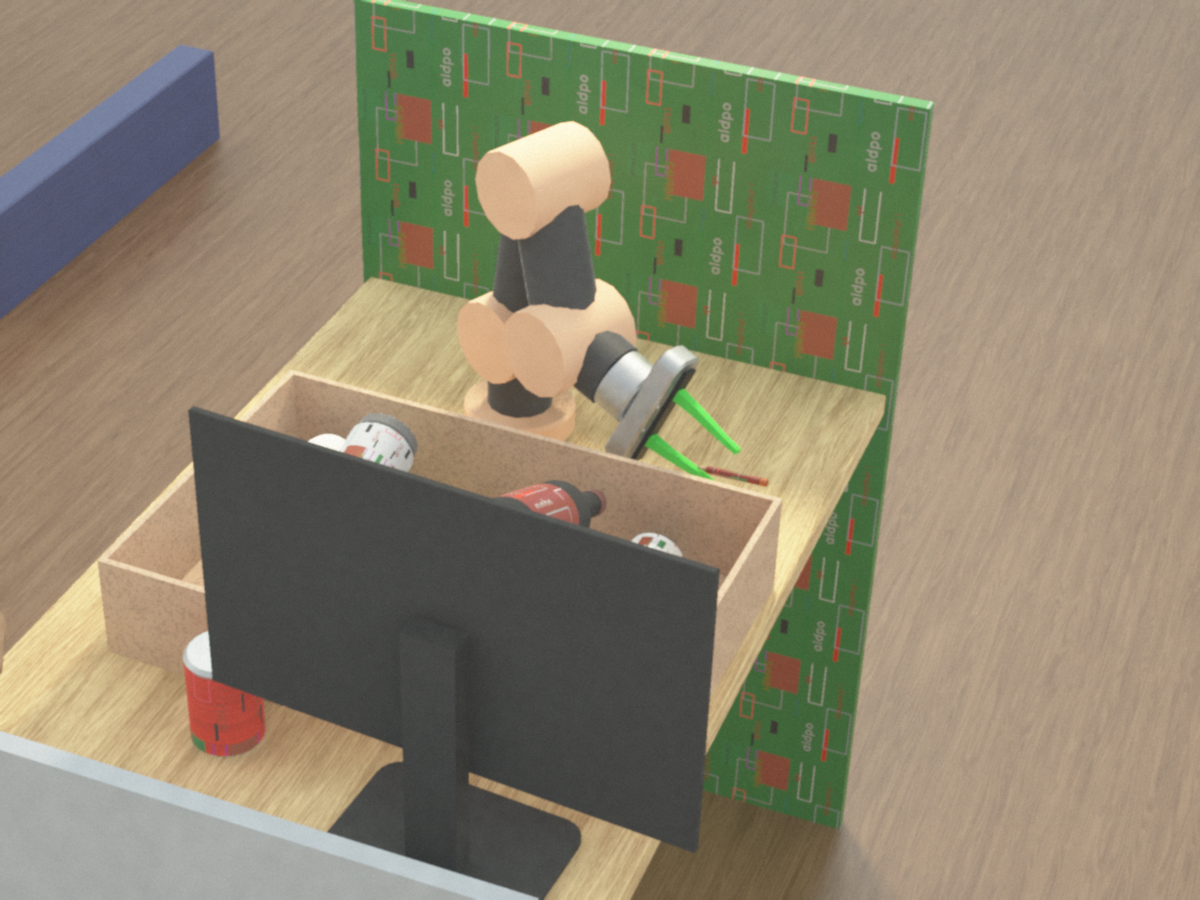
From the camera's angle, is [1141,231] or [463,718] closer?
[463,718]

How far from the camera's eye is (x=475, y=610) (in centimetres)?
190.3

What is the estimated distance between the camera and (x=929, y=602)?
143.05 inches

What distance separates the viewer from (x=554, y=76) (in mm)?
2705

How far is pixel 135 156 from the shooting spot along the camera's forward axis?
4599 mm

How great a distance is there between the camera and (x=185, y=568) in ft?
7.93

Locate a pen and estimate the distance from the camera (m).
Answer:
[735, 475], 2.428 m

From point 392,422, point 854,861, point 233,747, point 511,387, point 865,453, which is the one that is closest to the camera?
point 233,747

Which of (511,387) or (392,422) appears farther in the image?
(511,387)

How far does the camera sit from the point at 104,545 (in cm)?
369.2

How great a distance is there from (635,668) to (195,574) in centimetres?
74.3

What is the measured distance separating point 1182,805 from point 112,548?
1.73 meters

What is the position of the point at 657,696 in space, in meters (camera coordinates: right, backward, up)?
(0.048, -1.860, -0.207)

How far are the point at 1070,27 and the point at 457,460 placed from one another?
3516 mm

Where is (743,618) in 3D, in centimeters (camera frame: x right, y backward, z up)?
(15.2, -234.2, -17.8)

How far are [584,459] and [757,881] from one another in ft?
3.01

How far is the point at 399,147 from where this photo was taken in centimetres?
284.6

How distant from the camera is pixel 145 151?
463.3 centimetres
